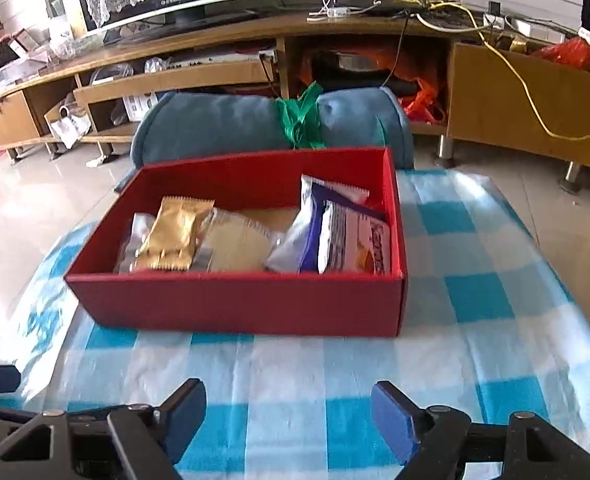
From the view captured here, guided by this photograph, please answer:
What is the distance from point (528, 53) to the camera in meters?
0.675

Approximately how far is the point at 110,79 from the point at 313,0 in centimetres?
68.3

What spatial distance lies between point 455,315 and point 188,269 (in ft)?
0.728

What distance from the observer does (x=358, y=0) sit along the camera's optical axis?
3.081 feet

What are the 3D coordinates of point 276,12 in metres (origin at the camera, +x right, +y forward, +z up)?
(-0.050, 1.045, 0.699)

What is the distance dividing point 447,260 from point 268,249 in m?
0.168

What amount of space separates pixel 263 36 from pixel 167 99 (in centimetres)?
47.2

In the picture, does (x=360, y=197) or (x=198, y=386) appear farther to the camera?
(x=360, y=197)

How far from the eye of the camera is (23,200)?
48.15 inches

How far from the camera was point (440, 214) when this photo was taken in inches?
15.67

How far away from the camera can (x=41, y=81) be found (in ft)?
3.665

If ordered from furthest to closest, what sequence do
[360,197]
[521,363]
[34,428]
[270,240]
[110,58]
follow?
[110,58] > [360,197] > [270,240] > [521,363] > [34,428]

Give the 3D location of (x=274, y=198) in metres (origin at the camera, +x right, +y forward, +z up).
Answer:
(-0.023, 0.432, 0.047)

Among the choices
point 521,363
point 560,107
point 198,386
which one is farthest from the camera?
point 560,107

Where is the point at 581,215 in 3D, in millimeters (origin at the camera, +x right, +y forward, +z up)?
(744, 815, 93)

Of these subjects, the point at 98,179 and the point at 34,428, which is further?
the point at 98,179

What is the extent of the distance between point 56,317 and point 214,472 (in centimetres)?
25.6

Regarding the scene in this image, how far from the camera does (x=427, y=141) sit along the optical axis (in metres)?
1.073

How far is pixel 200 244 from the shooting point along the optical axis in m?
0.318

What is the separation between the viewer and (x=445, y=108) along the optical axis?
89.0cm

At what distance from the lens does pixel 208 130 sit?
0.460m

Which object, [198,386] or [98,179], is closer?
[198,386]

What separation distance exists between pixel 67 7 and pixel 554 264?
5.529 feet
